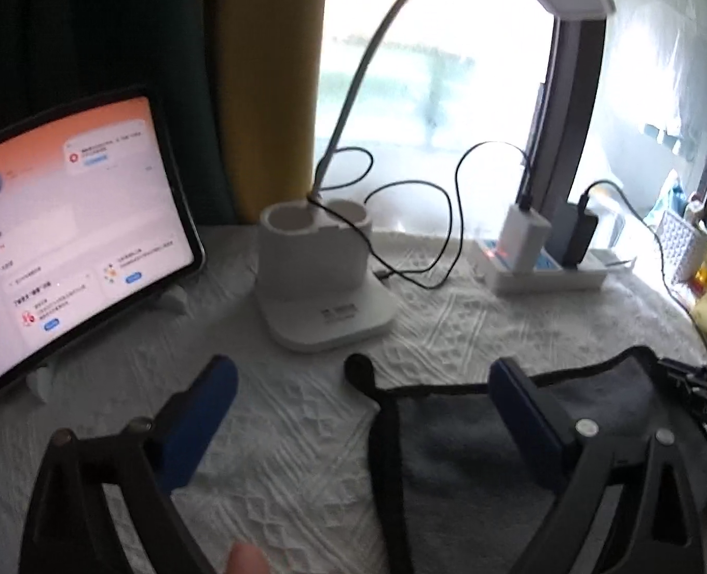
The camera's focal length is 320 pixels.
Question: Which of the two, pixel column 124, row 323 or pixel column 298, row 477, is further from the camera?
Answer: Pixel column 124, row 323 is deeper.

Question: Checking: how far is the towel at column 466, row 435 from my camera right now?
Answer: Maybe 6.4 in.

Question: Estimate depth: pixel column 437, row 332.
Answer: It's 9.8 in away.

Question: Let me know the depth of pixel column 526, row 254.
Answer: Depth: 10.9 in.

Question: Estimate the distance between the camera and pixel column 228, row 435.
Answer: Close to 6.3 in.

